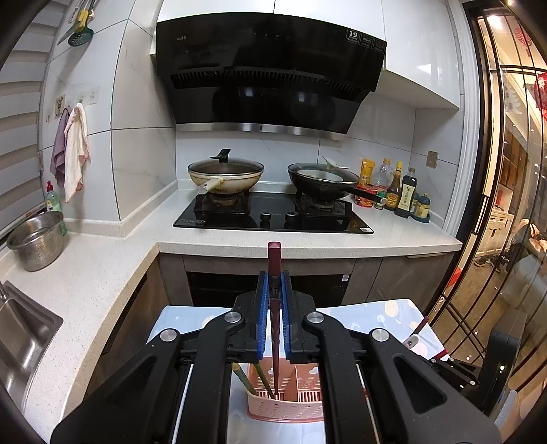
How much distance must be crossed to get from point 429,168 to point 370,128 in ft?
1.422

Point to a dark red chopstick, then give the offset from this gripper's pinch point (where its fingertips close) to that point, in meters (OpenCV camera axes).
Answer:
(274, 260), offset (0.001, -0.011, -0.005)

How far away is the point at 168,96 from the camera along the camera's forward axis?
791 millimetres

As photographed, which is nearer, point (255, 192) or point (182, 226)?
point (182, 226)

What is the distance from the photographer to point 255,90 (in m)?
0.804

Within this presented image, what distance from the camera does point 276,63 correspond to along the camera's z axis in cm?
61.1

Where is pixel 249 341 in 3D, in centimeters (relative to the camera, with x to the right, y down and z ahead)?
(-1.0, 5.0, 7.7)

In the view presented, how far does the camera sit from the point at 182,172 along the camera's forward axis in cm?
108.4

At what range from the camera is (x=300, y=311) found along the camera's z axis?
9.8cm

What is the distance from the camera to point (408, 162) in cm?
115.6

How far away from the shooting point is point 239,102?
84.8 centimetres

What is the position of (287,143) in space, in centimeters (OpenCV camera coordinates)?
(6.8, -41.4, 106.8)

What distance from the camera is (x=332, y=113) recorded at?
0.898 m

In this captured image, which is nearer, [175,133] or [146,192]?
[146,192]

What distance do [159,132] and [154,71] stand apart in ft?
0.956

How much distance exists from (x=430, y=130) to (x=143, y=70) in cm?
147.2

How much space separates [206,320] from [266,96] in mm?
899

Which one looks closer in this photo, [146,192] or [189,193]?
[146,192]
